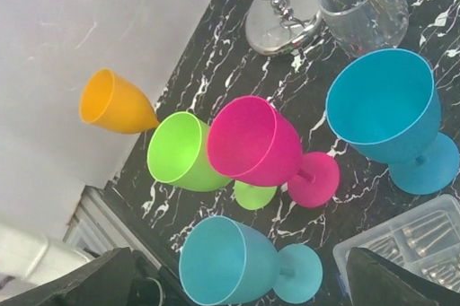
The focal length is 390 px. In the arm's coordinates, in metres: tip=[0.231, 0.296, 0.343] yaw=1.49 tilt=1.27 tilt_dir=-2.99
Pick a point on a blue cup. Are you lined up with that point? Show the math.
Blue cup: pixel (382, 100)
Where the gripper would land if lowered straight down: (426, 302)
Gap right in the image ≈ 0.012 m (measured parallel to the ground, though from here the point appears left of the landing spot)
Gap up in the image ≈ 0.173 m
Image right, in the arm's axes = (cos(yaw), sin(yaw)) = (cos(1.49), sin(1.49)) = (0.081, 0.997)
Image up, in the arm's axes = (-sin(yaw), cos(yaw)) = (-0.997, 0.081)
Move = gap right * image right + gap up * image up = 0.012 * (0.081, 0.997) + 0.173 * (-0.997, 0.081) = (-0.172, 0.026) m
Target = tip + move = (0.231, 0.296) + (-0.172, 0.026) = (0.059, 0.322) m
Distance to move = sqrt((-0.172)^2 + 0.026^2) = 0.174 m
Lined up (within 0.02 m)? 0.174 >= 0.02, so no
